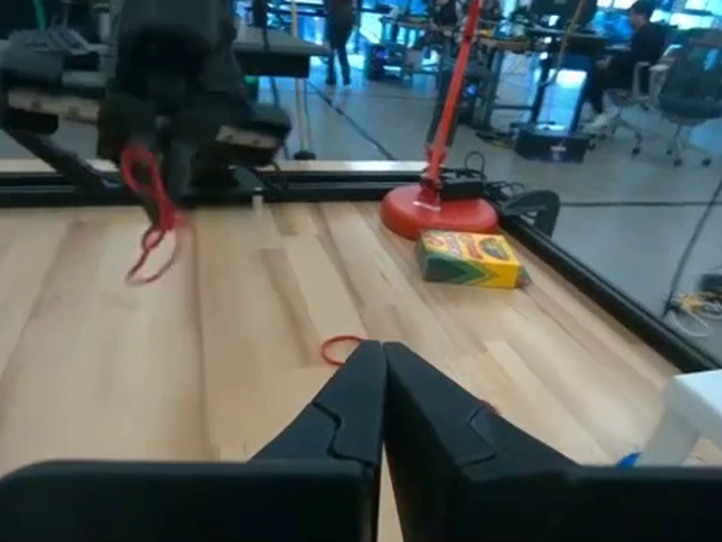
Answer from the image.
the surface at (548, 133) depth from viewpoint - 4.102 meters
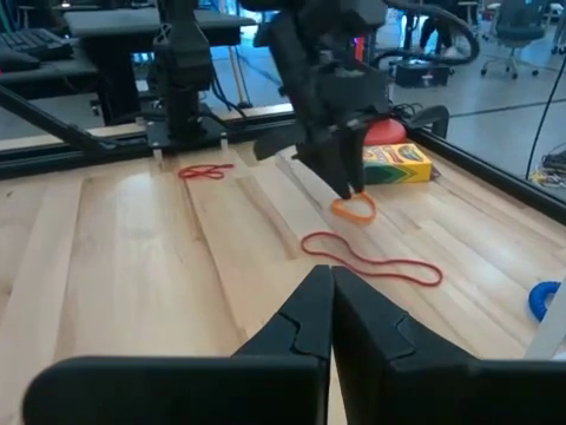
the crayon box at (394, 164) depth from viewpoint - 0.511 meters
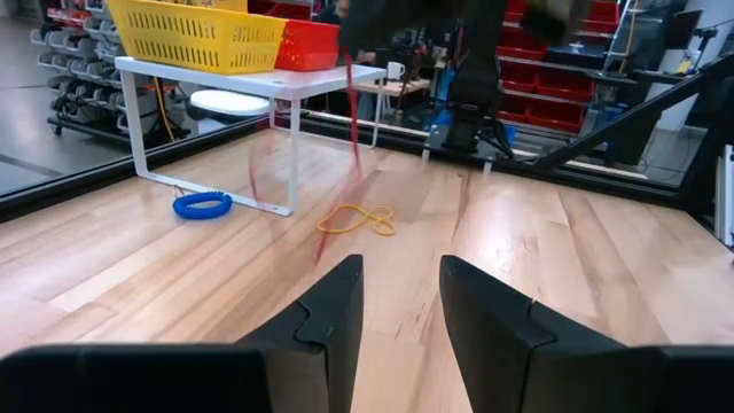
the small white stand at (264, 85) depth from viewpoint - 0.351 meters
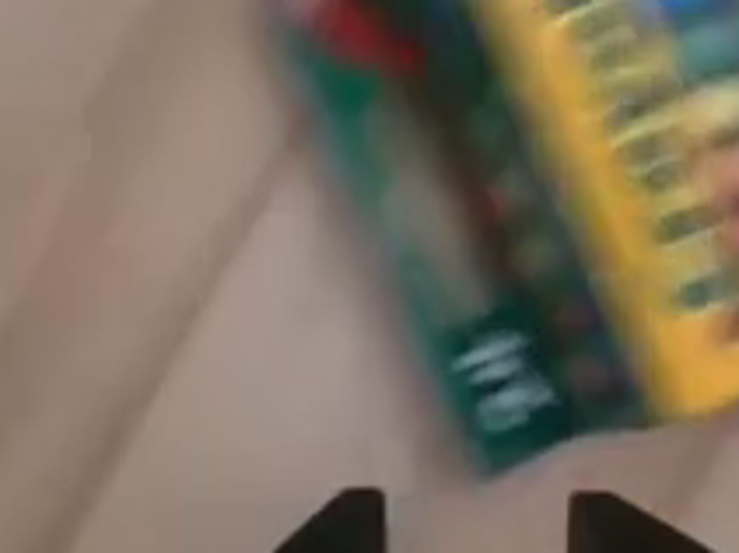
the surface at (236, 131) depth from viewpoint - 0.154 meters
